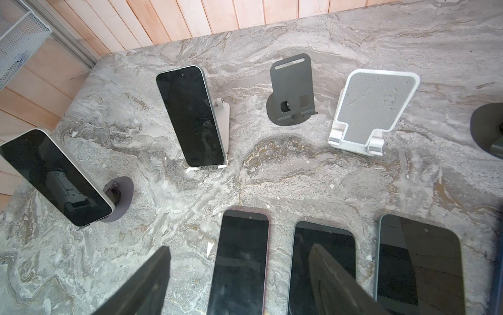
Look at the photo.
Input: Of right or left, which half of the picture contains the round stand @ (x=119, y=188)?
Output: left
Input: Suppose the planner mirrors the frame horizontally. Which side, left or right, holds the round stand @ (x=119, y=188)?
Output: right
